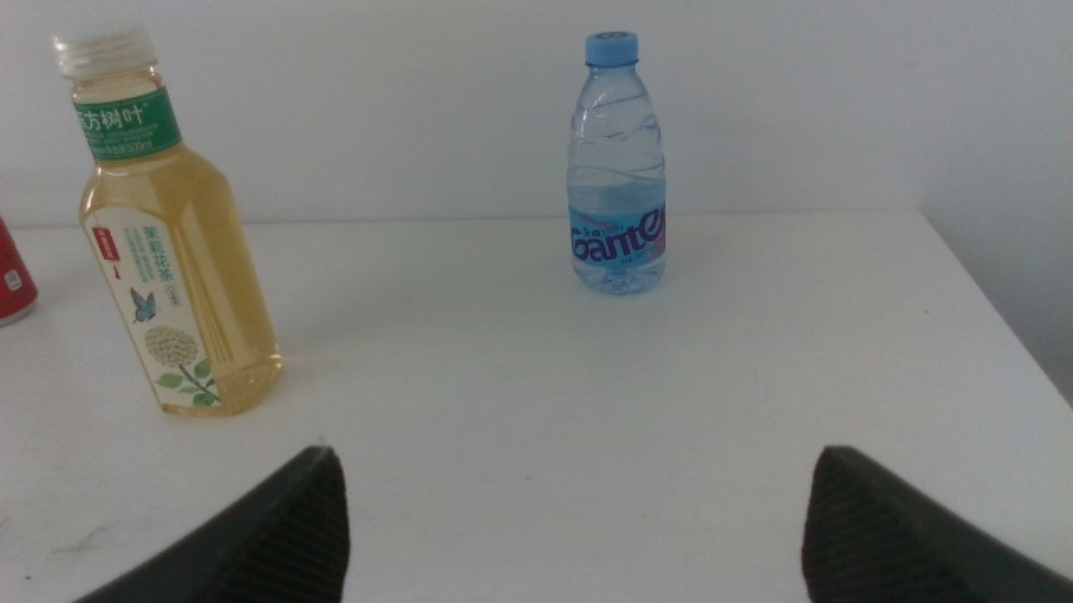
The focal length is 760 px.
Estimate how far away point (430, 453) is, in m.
0.387
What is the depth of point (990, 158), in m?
0.580
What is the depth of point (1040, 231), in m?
0.605
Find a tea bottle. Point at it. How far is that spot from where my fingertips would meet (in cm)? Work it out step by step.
Where the fingertips would meet: at (578, 502), depth ≈ 11.9 cm
Tea bottle: at (168, 252), depth ≈ 36.9 cm
Ahead = object depth - fingertip depth = 36.9 - 11.9 = 25.0 cm
Right of the fingertips ≈ -18.5 cm
Down from the fingertips ≈ -5.5 cm
Total distance = √(ahead² + right² + down²) = √(25.0² + (-18.5)² + (-5.5)²) = 31.6 cm
